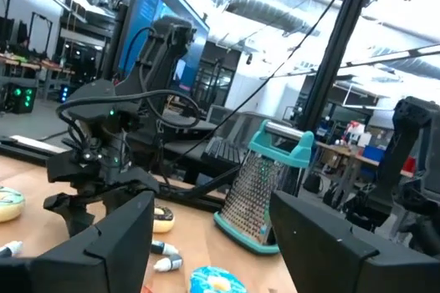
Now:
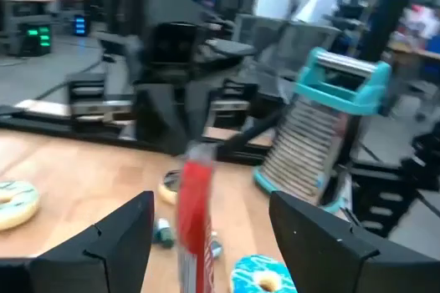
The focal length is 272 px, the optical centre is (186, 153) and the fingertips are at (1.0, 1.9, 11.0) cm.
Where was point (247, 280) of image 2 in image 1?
[202, 279]
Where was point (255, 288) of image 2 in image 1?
[209, 285]
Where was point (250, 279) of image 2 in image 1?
[205, 279]
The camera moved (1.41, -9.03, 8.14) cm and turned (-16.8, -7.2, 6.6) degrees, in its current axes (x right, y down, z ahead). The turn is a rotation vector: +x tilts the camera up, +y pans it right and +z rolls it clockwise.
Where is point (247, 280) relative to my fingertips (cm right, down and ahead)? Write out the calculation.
Match in image 1: (202, 279)
Lens distortion: small
With the camera's turn undone = (202, 279) rotated by (16.8, 7.2, -6.6) degrees = (243, 189)
Disparity in y = 189 − 280 = -91 px
Pixels from centre = 189 − 153 = 36 px
Depth = (focal length × move down − pixels from centre × move ahead) ÷ disparity = (272 × (-9.03) − 36 × 8.14) ÷ (-91) = (-2456.16 − 293.04) ÷ (-91) = -2749.2 ÷ (-91) = 30.2 cm
Right of the camera ≈ 6.8 cm
Down from the camera ≈ 14.3 cm
Offset = (right, down, depth) − fingertips = (6.8, 14.3, 30.2) − (1.0, 1.9, 11.0) = (5.8, 12.4, 19.2) cm
If I closed now, would that point be between the fingertips? no
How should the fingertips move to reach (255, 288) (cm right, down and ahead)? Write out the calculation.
Match in image 1: (209, 285)
Lens distortion: small
With the camera's turn undone = (209, 285) rotated by (16.8, 7.2, -6.6) degrees = (250, 193)
Disparity in y = 193 − 288 = -95 px
Pixels from centre = 193 − 153 = 40 px
Depth = (focal length × move down − pixels from centre × move ahead) ÷ disparity = (272 × (-9.03) − 40 × 8.14) ÷ (-95) = (-2456.16 − 325.6) ÷ (-95) = -2781.76 ÷ (-95) = 29.3 cm
Right of the camera ≈ 7.6 cm
Down from the camera ≈ 14.7 cm
Offset = (right, down, depth) − fingertips = (7.6, 14.7, 29.3) − (1.0, 1.9, 11.0) = (6.6, 12.8, 18.3) cm
If I closed now, would that point be between the fingertips? no
